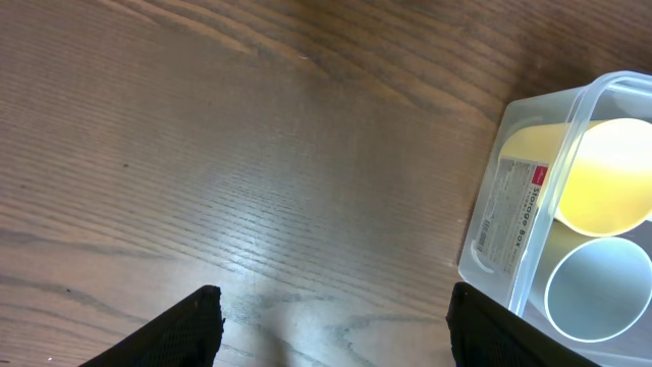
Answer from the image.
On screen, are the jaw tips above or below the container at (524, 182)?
below
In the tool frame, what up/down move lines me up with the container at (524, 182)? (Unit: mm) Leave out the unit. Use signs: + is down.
26
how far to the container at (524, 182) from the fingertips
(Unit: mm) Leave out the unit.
190
